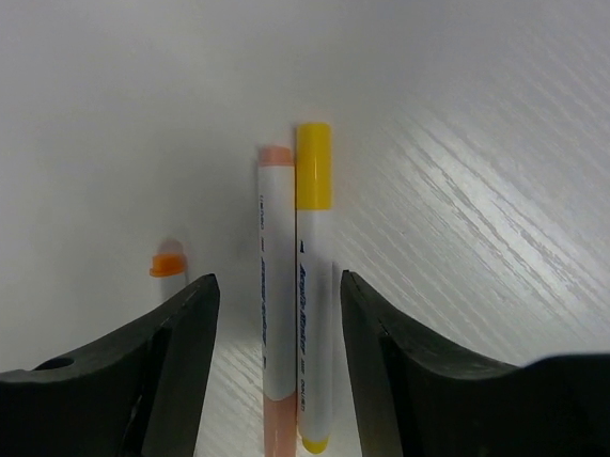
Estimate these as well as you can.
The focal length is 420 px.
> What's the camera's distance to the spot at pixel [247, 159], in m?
The camera is separated from the spot at pixel [247, 159] by 0.153 meters.
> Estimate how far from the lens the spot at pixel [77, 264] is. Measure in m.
The spot at pixel [77, 264] appears at a camera distance of 0.161 meters.
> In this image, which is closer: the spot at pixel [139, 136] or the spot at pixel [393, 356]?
For the spot at pixel [139, 136] versus the spot at pixel [393, 356], closer to the camera is the spot at pixel [393, 356].
